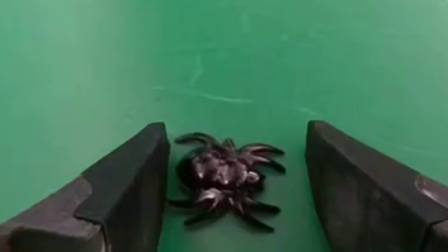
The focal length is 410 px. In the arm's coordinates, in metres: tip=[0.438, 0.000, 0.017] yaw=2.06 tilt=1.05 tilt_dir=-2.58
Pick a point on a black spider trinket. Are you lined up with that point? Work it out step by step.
Black spider trinket: at (224, 181)
Spot straight below the gripper: (236, 144)
Offset right in the image ≈ -0.003 m
Offset up in the image ≈ -0.011 m
Image right, in the arm's axes = (cos(yaw), sin(yaw)) = (cos(2.06), sin(2.06)) = (-0.470, 0.883)
Image up, in the arm's axes = (-sin(yaw), cos(yaw)) = (-0.883, -0.470)
Move = offset right × image right + offset up × image up = -0.003 × (-0.470, 0.883) + (-0.011) × (-0.883, -0.470) = (0.011, 0.003) m
Goal = tip + move = (0.438, 0.000) + (0.011, 0.003) = (0.449, 0.003) m
Distance to move = √(0.011² + 0.003²) = 0.011 m
Lined up (within 0.02 m)? 0.011 < 0.02, so yes
